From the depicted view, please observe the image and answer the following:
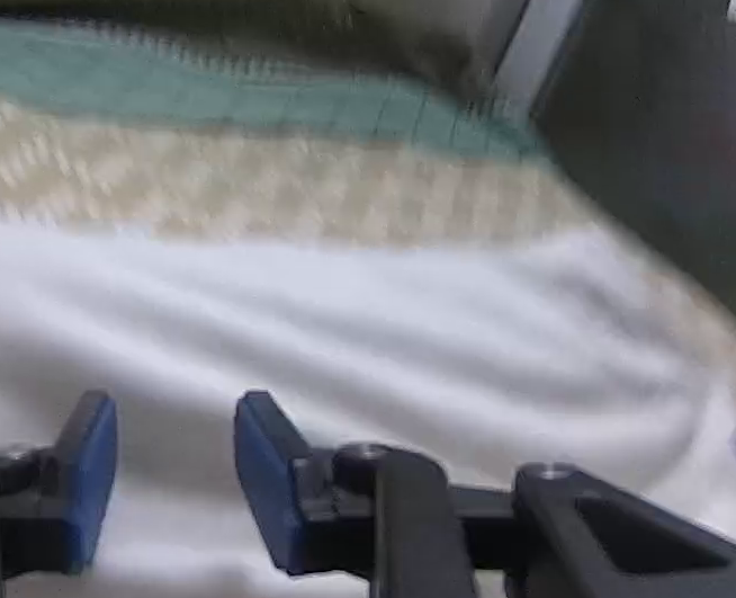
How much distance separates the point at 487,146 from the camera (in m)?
0.588

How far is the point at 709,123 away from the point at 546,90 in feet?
0.489

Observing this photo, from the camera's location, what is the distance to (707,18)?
585 mm

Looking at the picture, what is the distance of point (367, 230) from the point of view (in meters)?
0.388

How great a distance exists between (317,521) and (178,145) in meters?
0.307

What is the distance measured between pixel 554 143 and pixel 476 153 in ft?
0.509

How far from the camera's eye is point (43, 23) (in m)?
0.420

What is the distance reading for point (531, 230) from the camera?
0.481 meters

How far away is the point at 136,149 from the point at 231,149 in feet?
0.184

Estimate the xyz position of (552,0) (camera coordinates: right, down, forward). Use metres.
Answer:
(0.162, -0.242, 0.663)

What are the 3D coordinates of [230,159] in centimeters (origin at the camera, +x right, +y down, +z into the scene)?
(-6.4, -6.6, 38.8)

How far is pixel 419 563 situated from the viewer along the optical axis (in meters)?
0.079

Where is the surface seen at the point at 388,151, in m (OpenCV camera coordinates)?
(0.013, -0.086, 0.492)

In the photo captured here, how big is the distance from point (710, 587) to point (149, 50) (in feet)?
1.468

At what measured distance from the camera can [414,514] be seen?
9.0 centimetres

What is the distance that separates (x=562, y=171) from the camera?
0.687m

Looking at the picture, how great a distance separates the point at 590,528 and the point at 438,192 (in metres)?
0.385

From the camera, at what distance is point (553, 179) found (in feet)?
1.960
